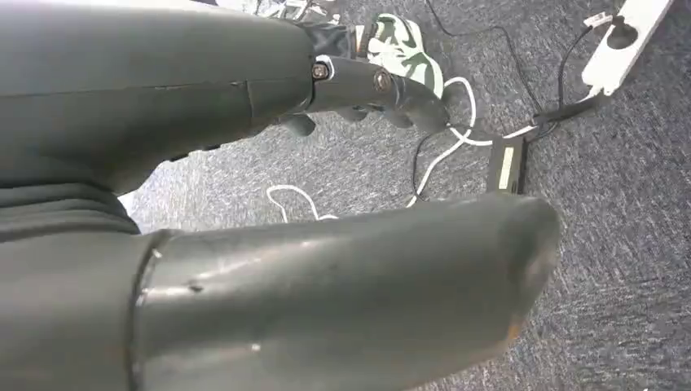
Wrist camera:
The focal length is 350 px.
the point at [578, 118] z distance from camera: 524 mm
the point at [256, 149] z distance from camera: 1033 mm
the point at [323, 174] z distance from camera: 847 mm
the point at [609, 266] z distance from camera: 455 mm
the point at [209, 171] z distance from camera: 1156 mm
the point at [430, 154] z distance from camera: 676 mm
